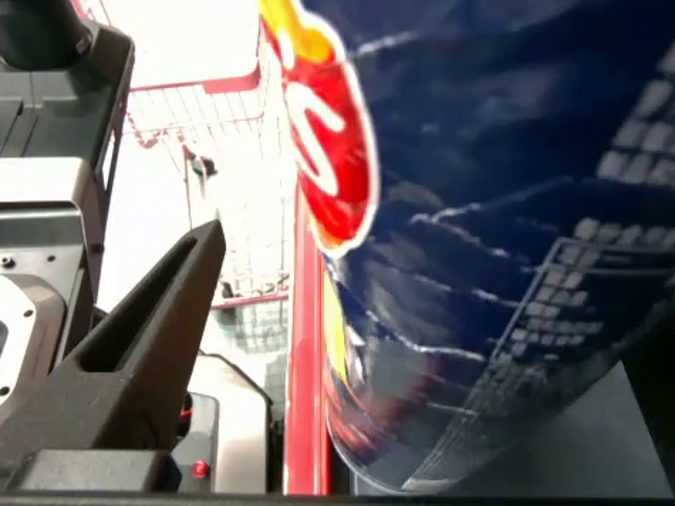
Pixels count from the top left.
Q: What's the distance from my viewpoint to the surface at <515, 475>? (in centimetres)
A: 18.2
Q: Estimate the real-world distance between the surface at <314, 324> and the surface at <515, 475>. (in centimetres)
A: 11.0
Q: How far does the surface at <539, 483> lie from the point of view of this shot? (in centimetres)
A: 18.2
Q: what depth is the surface at <297, 435> at
(in centimetres)
A: 20.8
Q: How far does the camera sit from the surface at <309, 394>? (in centimetres)
A: 21.2
Q: Say the depth of the surface at <314, 324>. (in centimetres)
A: 23.2
